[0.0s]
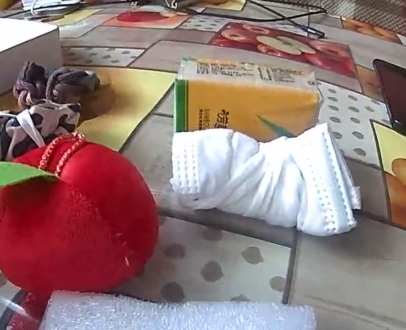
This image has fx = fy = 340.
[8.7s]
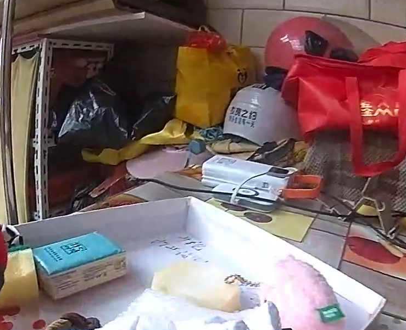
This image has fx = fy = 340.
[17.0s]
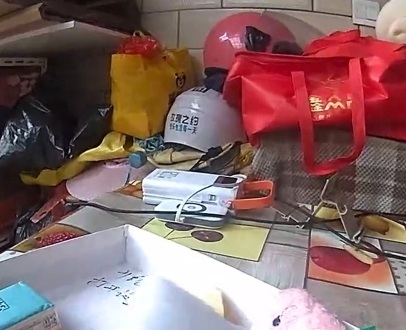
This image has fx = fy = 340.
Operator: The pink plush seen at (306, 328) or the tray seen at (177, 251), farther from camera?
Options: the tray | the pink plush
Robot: the tray
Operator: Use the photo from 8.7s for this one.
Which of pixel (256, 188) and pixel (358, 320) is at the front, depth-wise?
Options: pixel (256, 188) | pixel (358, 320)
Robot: pixel (358, 320)
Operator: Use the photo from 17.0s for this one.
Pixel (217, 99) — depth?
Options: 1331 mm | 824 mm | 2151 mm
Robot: 824 mm
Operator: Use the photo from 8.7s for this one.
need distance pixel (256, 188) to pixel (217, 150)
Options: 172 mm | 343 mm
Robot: 343 mm
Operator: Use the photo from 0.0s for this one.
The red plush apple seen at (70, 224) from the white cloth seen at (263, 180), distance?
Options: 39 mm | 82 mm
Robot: 82 mm
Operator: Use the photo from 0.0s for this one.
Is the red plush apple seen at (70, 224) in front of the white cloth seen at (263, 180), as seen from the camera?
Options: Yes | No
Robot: Yes
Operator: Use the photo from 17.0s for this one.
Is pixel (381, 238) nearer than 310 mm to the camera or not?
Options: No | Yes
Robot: No
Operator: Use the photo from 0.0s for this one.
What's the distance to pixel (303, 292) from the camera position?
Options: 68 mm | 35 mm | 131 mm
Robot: 131 mm
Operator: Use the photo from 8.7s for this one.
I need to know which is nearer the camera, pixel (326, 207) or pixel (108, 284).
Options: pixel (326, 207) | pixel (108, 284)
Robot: pixel (108, 284)
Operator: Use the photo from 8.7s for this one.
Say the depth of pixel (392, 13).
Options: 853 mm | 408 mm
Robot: 853 mm
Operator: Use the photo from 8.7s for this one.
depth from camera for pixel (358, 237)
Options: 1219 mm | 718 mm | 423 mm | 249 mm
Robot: 423 mm
